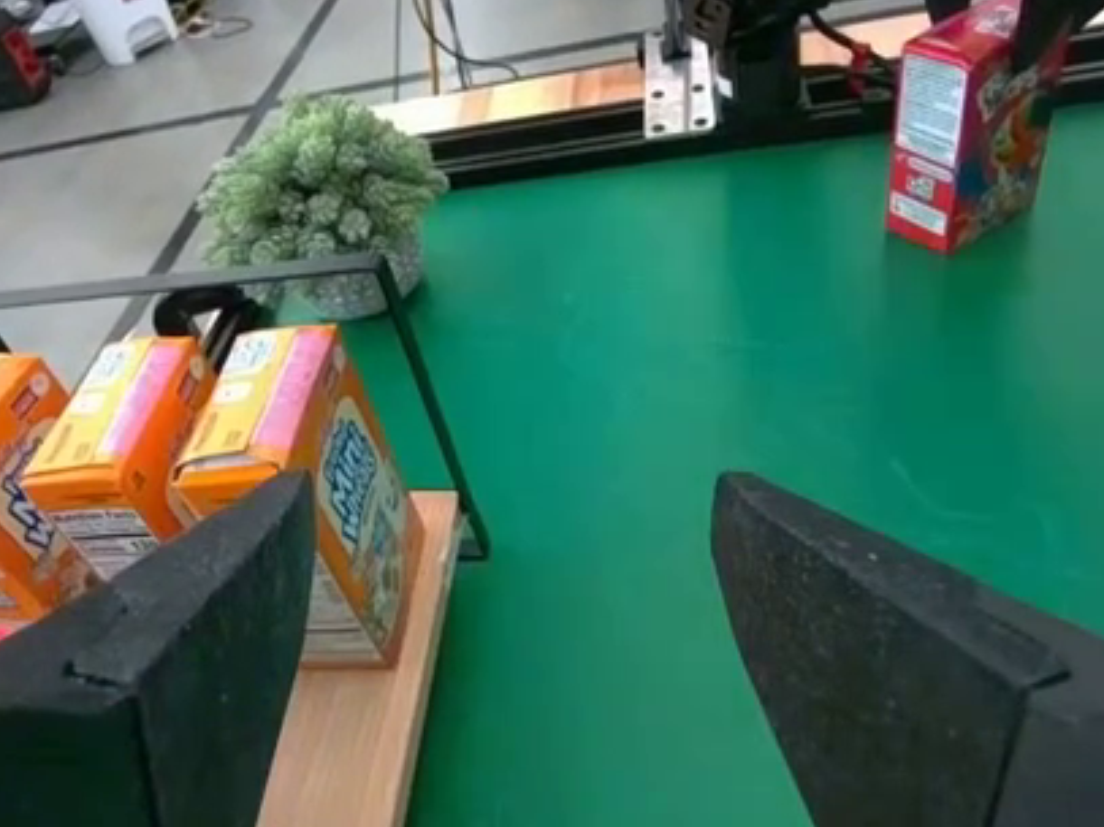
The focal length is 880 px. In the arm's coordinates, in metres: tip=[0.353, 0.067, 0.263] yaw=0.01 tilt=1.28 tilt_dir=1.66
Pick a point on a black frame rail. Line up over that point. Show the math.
Black frame rail: at (364, 264)
Where the gripper would land: below the picture
Offset right in the picture ≈ -0.058 m
Offset up in the picture ≈ 0.197 m
Picture right, in the arm's axes = (cos(yaw), sin(yaw)) = (cos(0.01), sin(0.01)) = (1.000, 0.010)
Picture up, in the arm's axes = (-sin(yaw), cos(yaw)) = (-0.010, 1.000)
Move = offset right · picture right + offset up · picture up = -0.058 · (1.000, 0.010) + 0.197 · (-0.010, 1.000) = (-0.060, 0.196) m
Goal = tip + move = (0.353, 0.067) + (-0.060, 0.196) = (0.293, 0.263) m
Distance to move = √((-0.060)² + 0.196²) = 0.205 m
Lined up to begin with (within 0.02 m)? 0.205 ≥ 0.02, so no
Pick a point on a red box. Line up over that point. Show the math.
Red box: at (975, 104)
Where the gripper would land: below the picture
Offset right in the picture ≈ 0.227 m
Offset up in the picture ≈ 0.346 m
Picture right, in the arm's axes = (cos(yaw), sin(yaw)) = (cos(0.01), sin(0.01)) = (1.000, 0.010)
Picture up, in the arm's axes = (-sin(yaw), cos(yaw)) = (-0.010, 1.000)
Move = offset right · picture right + offset up · picture up = 0.227 · (1.000, 0.010) + 0.346 · (-0.010, 1.000) = (0.224, 0.348) m
Goal = tip + move = (0.353, 0.067) + (0.224, 0.348) = (0.577, 0.415) m
Distance to move = √(0.224² + 0.348²) = 0.414 m
Lined up to begin with (within 0.02 m)? 0.414 ≥ 0.02, so no
